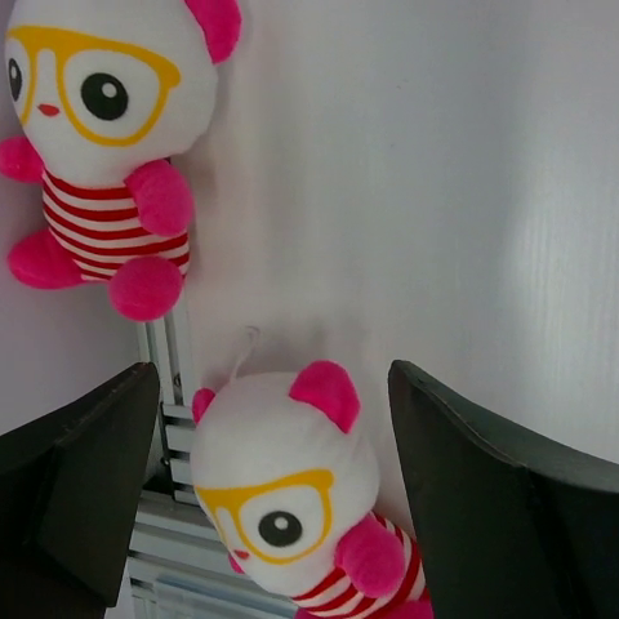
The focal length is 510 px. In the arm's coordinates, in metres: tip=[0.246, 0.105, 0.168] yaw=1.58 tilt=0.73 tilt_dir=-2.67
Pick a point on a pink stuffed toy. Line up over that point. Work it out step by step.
Pink stuffed toy: pixel (285, 476)
Spot straight below the gripper: (374, 286)
Error right in the image ≈ -0.023 m
Error up in the image ≈ -0.080 m
Image right, in the arm's axes = (cos(yaw), sin(yaw)) = (cos(1.58), sin(1.58)) = (-0.009, 1.000)
Image up, in the arm's axes = (-sin(yaw), cos(yaw)) = (-1.000, -0.009)
Move = error right × image right + error up × image up = -0.023 × (-0.009, 1.000) + (-0.080) × (-1.000, -0.009) = (0.080, -0.022) m
Target = tip + move = (0.246, 0.105) + (0.080, -0.022) = (0.326, 0.083) m
Length of the move = √(0.080² + (-0.022)²) = 0.083 m
Lined up before moving (within 0.02 m)? 0.083 ≥ 0.02, so no
